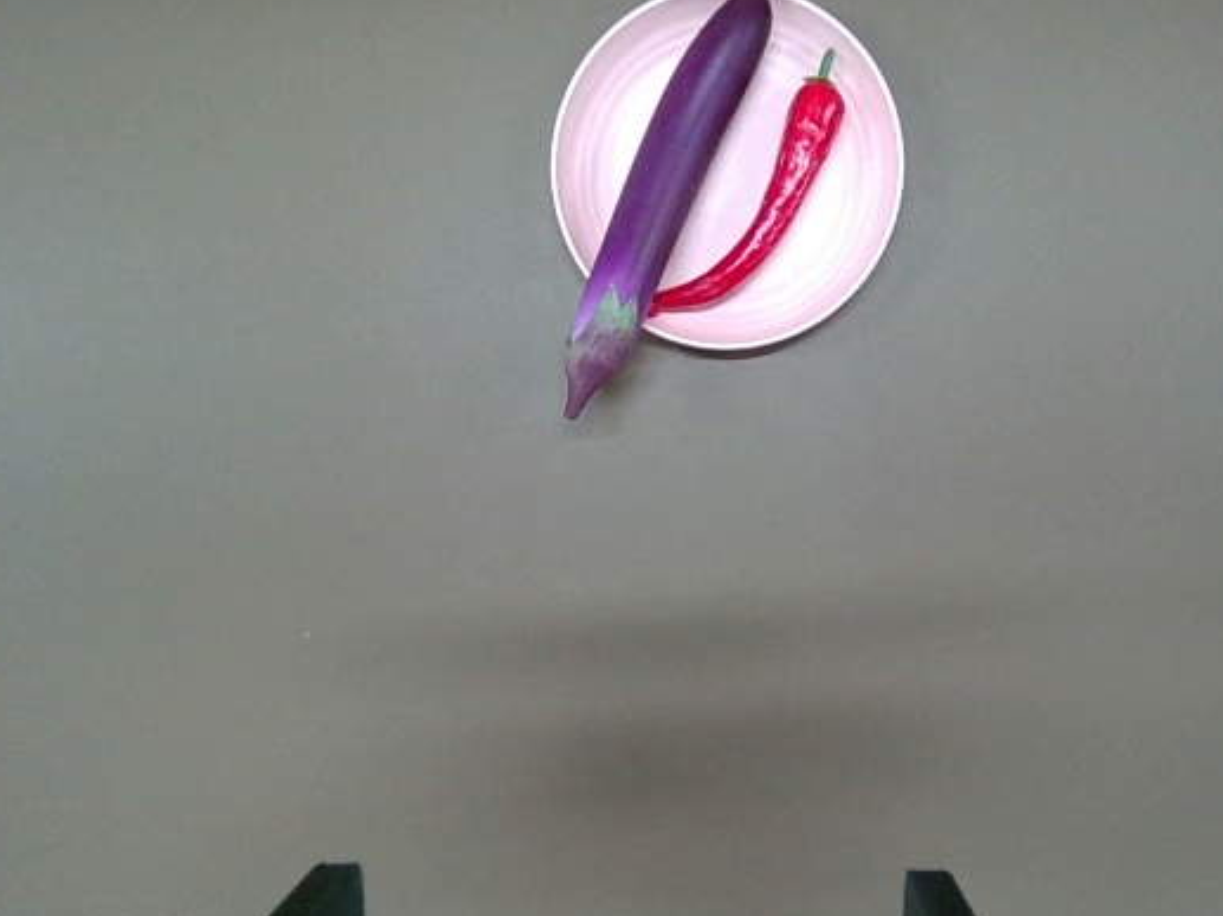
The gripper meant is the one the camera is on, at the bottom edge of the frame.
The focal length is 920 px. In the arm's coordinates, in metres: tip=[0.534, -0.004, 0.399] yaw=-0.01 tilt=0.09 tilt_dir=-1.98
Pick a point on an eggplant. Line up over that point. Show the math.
Eggplant: pixel (701, 98)
Spot straight below the gripper: (701, 532)
Gap right in the picture ≈ 0.005 m
Gap up in the picture ≈ 0.240 m
Picture right, in the arm's axes = (cos(yaw), sin(yaw)) = (cos(-0.01), sin(-0.01)) = (1.000, -0.010)
Picture up, in the arm's axes = (-sin(yaw), cos(yaw)) = (0.010, 1.000)
Move = gap right · picture right + gap up · picture up = 0.005 · (1.000, -0.010) + 0.240 · (0.010, 1.000) = (0.007, 0.240) m
New position = tip + move = (0.534, -0.004) + (0.007, 0.240) = (0.541, 0.236) m
Distance to move = √(0.007² + 0.240²) = 0.240 m
Lined up before moving (within 0.02 m)? 0.240 ≥ 0.02, so no
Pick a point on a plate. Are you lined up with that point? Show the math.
Plate: pixel (826, 256)
Spot straight below the gripper: (701, 532)
Gap right in the picture ≈ 0.075 m
Gap up in the picture ≈ 0.161 m
Picture right, in the arm's axes = (cos(yaw), sin(yaw)) = (cos(-0.01), sin(-0.01)) = (1.000, -0.010)
Picture up, in the arm's axes = (-sin(yaw), cos(yaw)) = (0.010, 1.000)
Move = gap right · picture right + gap up · picture up = 0.075 · (1.000, -0.010) + 0.161 · (0.010, 1.000) = (0.077, 0.160) m
New position = tip + move = (0.534, -0.004) + (0.077, 0.160) = (0.611, 0.156) m
Distance to move = √(0.077² + 0.160²) = 0.178 m
Lined up (within 0.02 m)? 0.178 ≥ 0.02, so no
